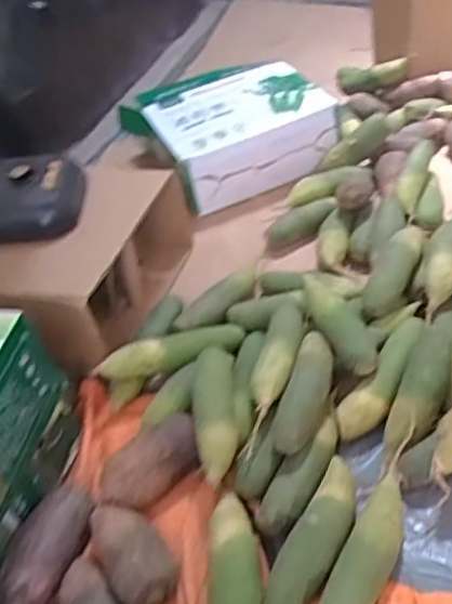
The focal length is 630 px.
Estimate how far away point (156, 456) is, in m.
0.793
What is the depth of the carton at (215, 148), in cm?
139.8
